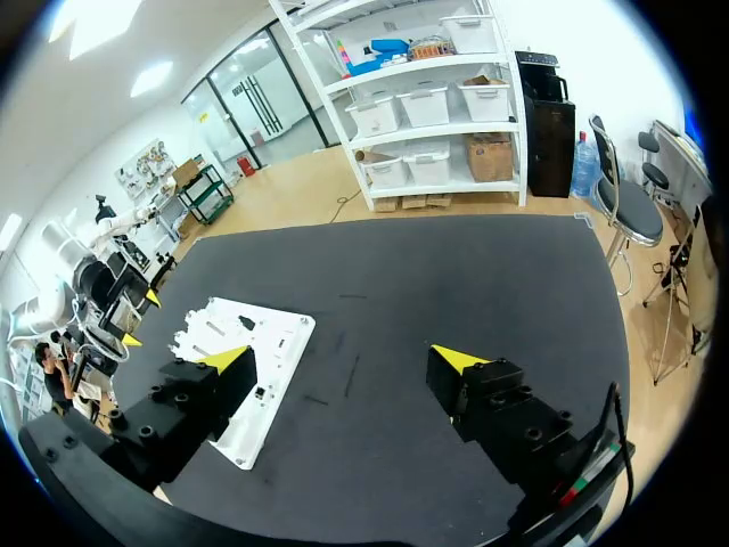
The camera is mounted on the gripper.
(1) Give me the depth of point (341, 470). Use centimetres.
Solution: 19.6
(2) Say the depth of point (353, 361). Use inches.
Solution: 11.4
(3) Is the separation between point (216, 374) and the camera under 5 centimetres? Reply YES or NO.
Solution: NO.
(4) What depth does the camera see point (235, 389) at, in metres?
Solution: 0.077
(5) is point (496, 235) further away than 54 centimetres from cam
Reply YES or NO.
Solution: NO.
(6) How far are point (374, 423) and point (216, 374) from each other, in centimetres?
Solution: 22.1
